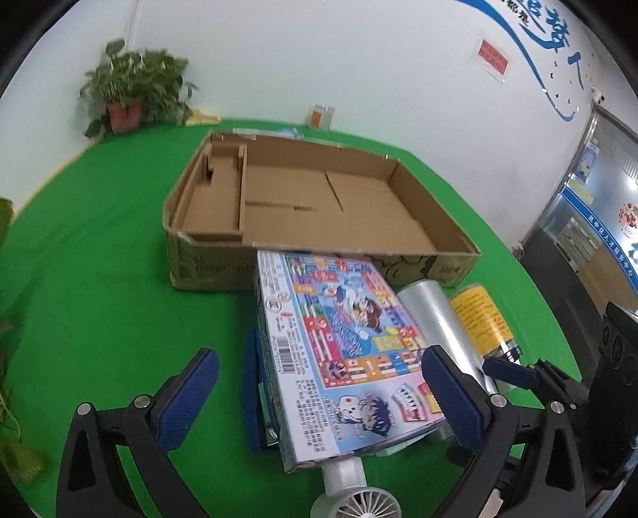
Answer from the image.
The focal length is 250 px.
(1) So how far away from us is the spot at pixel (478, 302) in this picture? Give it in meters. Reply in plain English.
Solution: Measured from the camera, the spot at pixel (478, 302) is 0.248 m away.
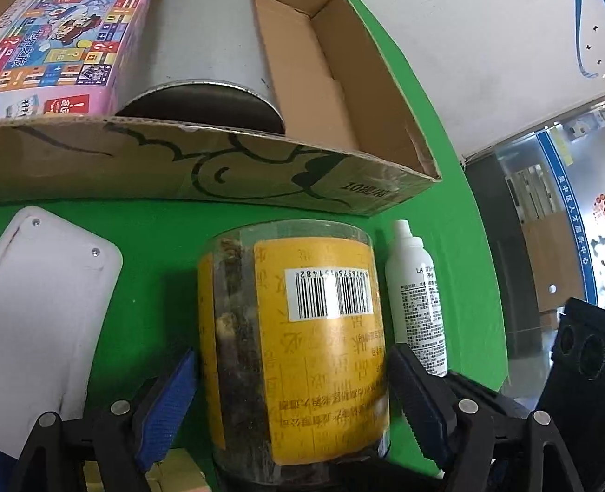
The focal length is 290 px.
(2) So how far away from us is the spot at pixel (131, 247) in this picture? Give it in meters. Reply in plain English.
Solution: Measured from the camera, the spot at pixel (131, 247) is 0.129 m away.
